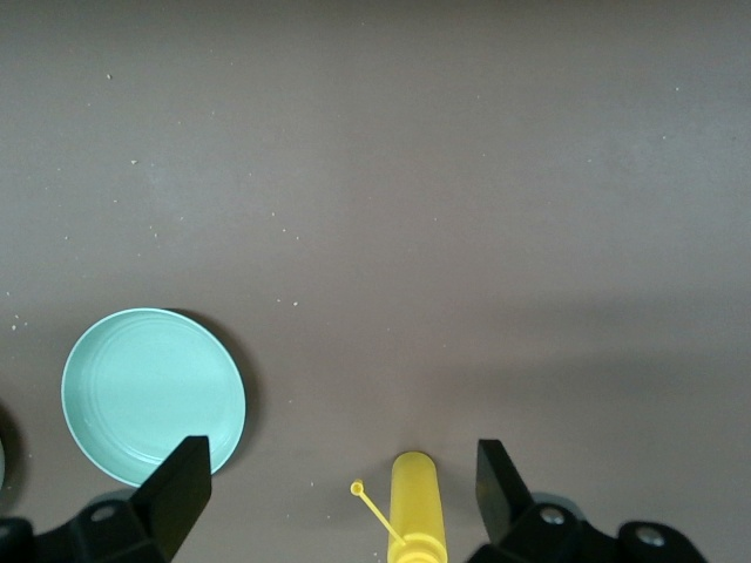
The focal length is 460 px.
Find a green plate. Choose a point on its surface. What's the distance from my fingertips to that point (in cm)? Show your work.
Where the fingertips would meet: at (348, 448), depth ≈ 16.4 cm
Green plate: at (153, 395), depth ≈ 49.5 cm
Forward = object depth − fingertip depth = 49.5 − 16.4 = 33.1 cm
Right of the fingertips ≈ -23.6 cm
Down from the fingertips ≈ 6.4 cm
Straight-line distance = √(forward² + right² + down²) = √(33.1² + (-23.6)² + 6.4²) = 41.2 cm
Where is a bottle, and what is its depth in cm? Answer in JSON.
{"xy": [415, 504], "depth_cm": 39.5}
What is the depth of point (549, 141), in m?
0.44
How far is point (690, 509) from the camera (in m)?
0.48
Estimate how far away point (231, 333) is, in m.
0.49
